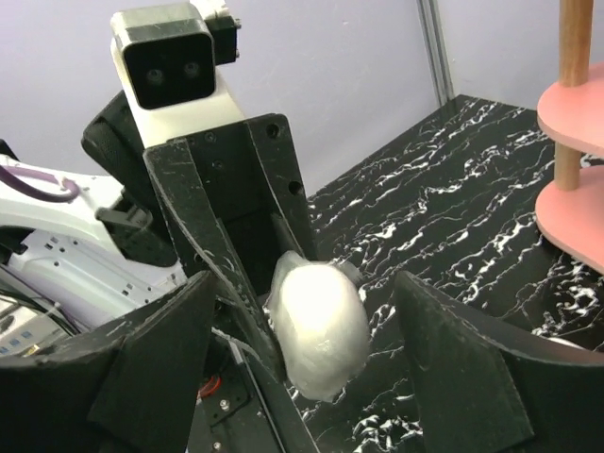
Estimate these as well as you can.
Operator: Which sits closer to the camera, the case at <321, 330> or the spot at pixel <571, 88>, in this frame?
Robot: case at <321, 330>
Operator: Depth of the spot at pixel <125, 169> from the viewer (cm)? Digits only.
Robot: 25.1
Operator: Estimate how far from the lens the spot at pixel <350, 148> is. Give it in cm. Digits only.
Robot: 89.5
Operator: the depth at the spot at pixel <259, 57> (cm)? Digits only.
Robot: 71.5
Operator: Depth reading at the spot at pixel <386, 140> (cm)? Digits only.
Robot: 89.9
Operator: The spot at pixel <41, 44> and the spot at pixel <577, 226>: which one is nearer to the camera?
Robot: spot at pixel <577, 226>
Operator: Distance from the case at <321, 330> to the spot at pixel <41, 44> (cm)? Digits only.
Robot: 70.4
